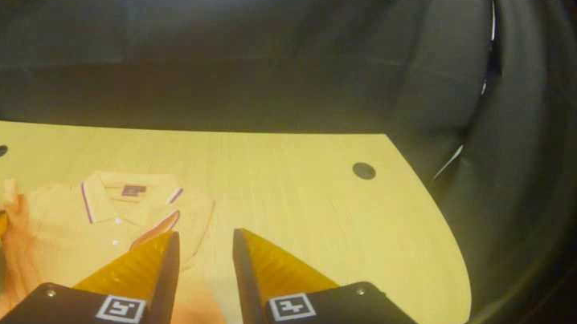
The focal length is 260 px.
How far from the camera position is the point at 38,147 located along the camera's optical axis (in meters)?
0.372

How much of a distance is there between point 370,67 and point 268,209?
416 mm

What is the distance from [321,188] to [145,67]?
1.481 feet

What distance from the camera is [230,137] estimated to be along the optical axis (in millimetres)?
564

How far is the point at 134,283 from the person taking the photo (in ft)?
0.275

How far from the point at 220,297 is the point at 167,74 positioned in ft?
1.566

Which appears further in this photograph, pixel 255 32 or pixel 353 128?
pixel 353 128

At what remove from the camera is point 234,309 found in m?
0.272

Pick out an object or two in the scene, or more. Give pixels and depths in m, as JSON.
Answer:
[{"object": "shirt", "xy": [75, 228], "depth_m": 0.277}]

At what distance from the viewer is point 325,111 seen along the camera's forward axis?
1.983ft

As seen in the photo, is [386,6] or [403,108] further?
[403,108]

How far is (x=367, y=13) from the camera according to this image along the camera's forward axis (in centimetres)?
45.3

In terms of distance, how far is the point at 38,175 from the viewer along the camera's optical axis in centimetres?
32.2

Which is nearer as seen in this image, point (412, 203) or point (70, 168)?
point (70, 168)

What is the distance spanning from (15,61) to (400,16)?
94.8 cm

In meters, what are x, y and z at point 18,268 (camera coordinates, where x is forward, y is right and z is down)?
(0.173, -0.327, 0.196)

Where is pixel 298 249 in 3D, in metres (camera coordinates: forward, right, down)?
(0.370, 0.023, 0.147)

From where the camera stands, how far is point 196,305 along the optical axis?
0.260 m
